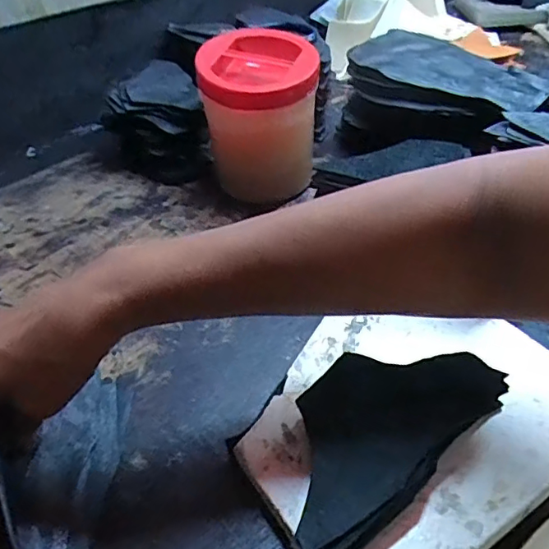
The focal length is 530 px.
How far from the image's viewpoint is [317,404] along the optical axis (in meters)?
0.32

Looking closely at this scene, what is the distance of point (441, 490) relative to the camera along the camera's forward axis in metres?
0.30

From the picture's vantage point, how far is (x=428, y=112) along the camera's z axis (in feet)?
1.79

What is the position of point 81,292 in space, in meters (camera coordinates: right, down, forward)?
(-0.101, 0.009, 0.277)

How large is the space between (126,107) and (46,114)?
16.6cm

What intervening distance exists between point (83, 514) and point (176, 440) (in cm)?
7.4

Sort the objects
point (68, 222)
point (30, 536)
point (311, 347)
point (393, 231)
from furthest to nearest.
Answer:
point (68, 222), point (311, 347), point (30, 536), point (393, 231)

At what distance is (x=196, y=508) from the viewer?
33.1cm

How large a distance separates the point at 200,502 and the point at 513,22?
3.305 ft

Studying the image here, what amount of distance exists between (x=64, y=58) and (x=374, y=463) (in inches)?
24.70

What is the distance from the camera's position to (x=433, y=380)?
32.9 cm

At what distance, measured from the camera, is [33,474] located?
1.062 ft

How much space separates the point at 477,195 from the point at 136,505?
27.3 centimetres

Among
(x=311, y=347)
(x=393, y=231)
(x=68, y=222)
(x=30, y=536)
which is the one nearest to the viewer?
(x=393, y=231)

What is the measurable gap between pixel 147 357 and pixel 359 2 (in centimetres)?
65.1

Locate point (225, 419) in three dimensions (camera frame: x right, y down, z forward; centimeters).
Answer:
(-3.5, 10.4, 37.7)

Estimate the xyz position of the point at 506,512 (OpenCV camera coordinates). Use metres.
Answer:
(0.130, 0.133, 0.293)

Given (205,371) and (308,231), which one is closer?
(308,231)

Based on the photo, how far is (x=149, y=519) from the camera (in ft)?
1.07

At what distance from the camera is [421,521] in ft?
0.96

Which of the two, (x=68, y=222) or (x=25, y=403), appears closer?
(x=25, y=403)

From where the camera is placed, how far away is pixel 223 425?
1.226ft
